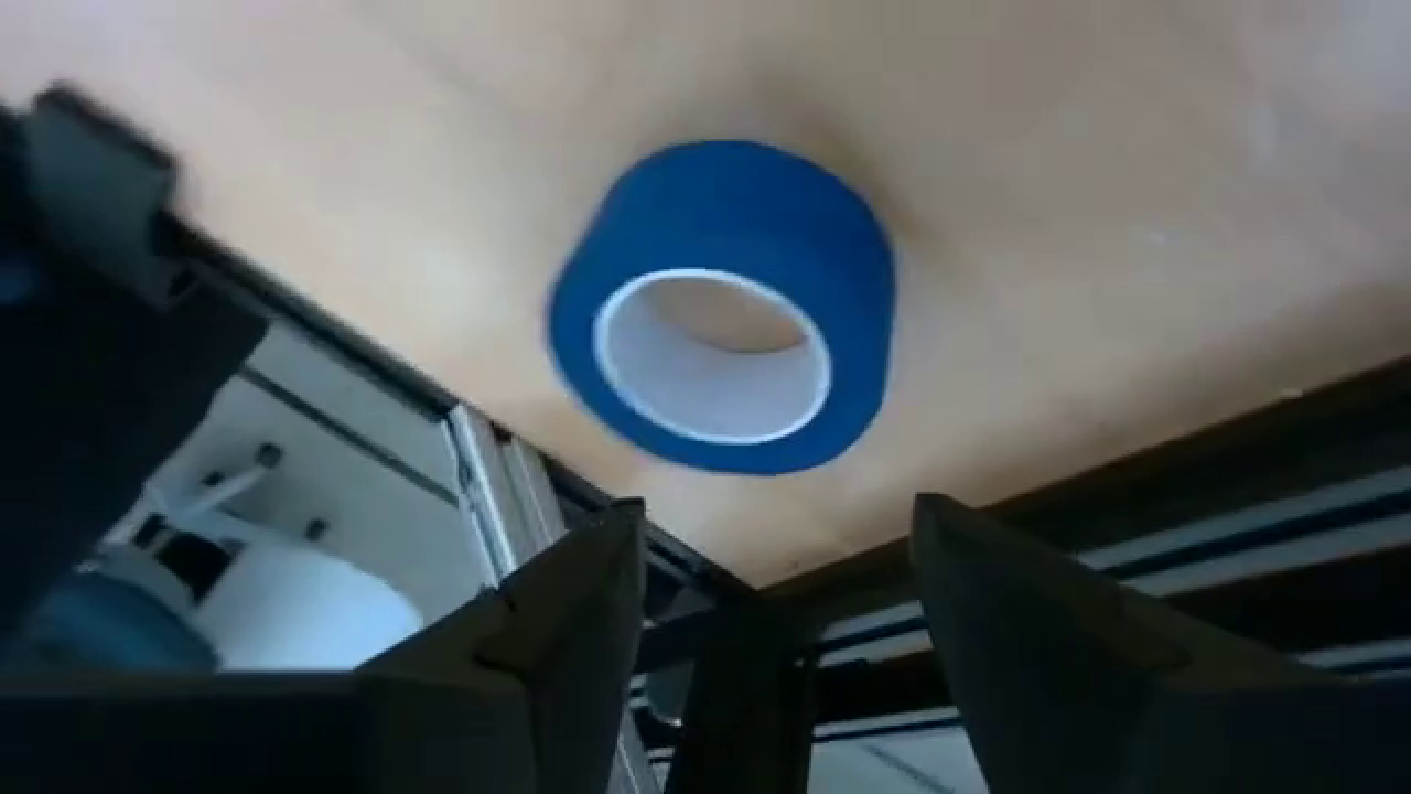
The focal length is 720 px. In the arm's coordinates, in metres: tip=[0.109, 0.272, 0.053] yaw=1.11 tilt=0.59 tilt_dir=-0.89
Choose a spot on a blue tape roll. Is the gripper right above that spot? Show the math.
Blue tape roll: pixel (724, 309)
Where the gripper would land: (809, 387)
Gap right in the image ≈ -0.022 m
Gap up in the image ≈ -0.008 m (measured in the arm's xy plane; from this camera angle, the point appears above the landing spot)
Image right, in the arm's axes = (cos(yaw), sin(yaw)) = (cos(1.11), sin(1.11)) = (0.445, 0.896)
Image up, in the arm's axes = (-sin(yaw), cos(yaw)) = (-0.896, 0.445)
Move = gap right × image right + gap up × image up = -0.022 × (0.445, 0.896) + (-0.008) × (-0.896, 0.445) = (-0.003, -0.023) m
New position = tip + move = (0.109, 0.272) + (-0.003, -0.023) = (0.106, 0.249) m
Distance to move = √((-0.003)² + (-0.023)²) = 0.023 m
Lined up (within 0.02 m)? 0.023 ≥ 0.02, so no
